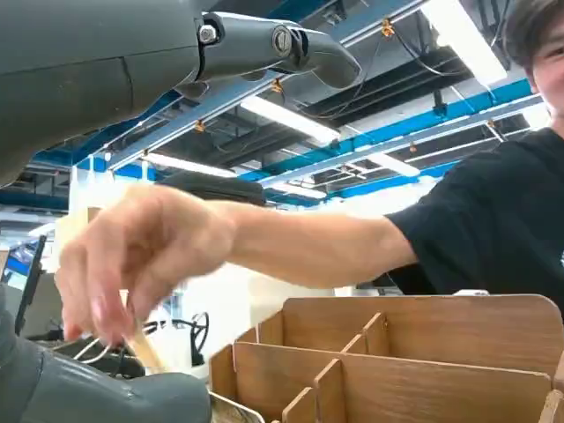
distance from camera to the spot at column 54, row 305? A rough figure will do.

~130 centimetres

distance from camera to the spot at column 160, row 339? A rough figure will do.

~57 centimetres

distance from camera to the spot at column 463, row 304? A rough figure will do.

~22 centimetres

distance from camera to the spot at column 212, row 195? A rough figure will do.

~68 centimetres

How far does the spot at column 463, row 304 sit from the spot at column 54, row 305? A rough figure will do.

~144 centimetres

